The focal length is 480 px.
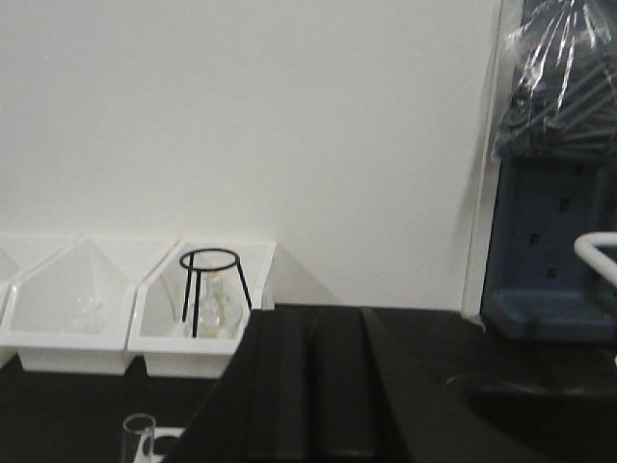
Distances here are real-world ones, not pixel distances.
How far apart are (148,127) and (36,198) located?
22.2cm

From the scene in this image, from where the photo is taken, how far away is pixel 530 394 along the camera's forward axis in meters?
0.608

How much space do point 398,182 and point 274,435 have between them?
695mm

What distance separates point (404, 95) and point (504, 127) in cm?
15.0

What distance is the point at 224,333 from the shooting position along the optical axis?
0.671m

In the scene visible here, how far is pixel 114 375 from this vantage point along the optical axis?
614 millimetres

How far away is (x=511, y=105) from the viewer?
0.640 meters

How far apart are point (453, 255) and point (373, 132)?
240 millimetres

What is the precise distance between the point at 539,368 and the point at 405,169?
1.096ft

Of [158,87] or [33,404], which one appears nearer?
[33,404]

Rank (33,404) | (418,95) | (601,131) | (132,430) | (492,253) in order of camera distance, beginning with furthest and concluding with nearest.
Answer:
(492,253) > (418,95) > (601,131) > (33,404) > (132,430)

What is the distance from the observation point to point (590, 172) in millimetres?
706

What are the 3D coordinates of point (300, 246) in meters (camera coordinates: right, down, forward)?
(-0.014, 0.049, 0.782)

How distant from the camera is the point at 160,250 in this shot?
77.5 centimetres

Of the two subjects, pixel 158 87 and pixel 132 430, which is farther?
pixel 158 87

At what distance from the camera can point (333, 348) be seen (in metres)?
0.098

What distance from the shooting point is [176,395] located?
0.579 metres

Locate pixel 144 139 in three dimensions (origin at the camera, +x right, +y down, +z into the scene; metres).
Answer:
(-0.252, -0.119, 0.736)

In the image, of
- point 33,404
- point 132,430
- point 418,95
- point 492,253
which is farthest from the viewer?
point 492,253

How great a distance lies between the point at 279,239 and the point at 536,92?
426 mm

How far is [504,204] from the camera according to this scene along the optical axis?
2.384 feet

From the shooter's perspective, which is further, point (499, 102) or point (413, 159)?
point (413, 159)

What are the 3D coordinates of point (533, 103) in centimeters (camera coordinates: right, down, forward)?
(29.2, -14.7, 62.7)
